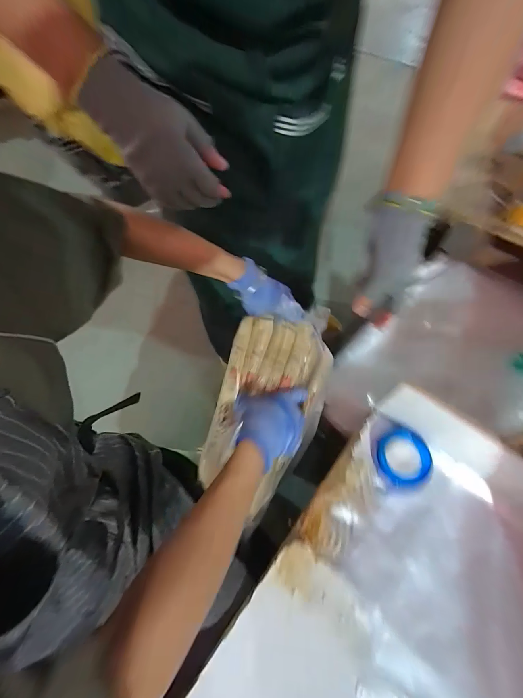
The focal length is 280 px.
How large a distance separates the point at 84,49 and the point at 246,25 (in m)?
0.154

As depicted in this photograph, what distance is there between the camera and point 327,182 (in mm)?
512

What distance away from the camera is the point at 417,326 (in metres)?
0.607

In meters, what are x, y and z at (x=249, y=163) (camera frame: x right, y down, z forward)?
(-0.018, -0.298, 0.422)

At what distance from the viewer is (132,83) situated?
0.241 m

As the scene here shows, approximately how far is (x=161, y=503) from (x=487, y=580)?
39.5cm

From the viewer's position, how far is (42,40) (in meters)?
0.241

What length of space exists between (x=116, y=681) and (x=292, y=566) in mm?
212

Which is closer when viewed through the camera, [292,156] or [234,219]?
[292,156]

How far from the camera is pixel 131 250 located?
1.208ft

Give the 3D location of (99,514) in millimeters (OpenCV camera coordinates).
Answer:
(-199, 201, 368)

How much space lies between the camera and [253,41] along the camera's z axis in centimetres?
27.1

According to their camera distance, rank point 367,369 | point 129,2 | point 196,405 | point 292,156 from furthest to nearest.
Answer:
point 196,405 → point 367,369 → point 292,156 → point 129,2

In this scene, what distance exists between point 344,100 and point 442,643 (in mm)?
641

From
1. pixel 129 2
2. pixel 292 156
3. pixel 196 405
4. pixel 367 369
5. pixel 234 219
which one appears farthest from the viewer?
pixel 196 405

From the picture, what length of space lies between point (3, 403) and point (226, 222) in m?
0.442

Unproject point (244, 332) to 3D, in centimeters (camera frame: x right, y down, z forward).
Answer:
(-2.4, -3.0, 43.0)

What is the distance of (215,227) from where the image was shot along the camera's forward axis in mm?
534

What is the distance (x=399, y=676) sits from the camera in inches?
11.78

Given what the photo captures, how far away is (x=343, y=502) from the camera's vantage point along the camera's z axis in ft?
1.218

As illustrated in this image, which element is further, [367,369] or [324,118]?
[367,369]

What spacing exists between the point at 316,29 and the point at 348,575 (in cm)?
60.1
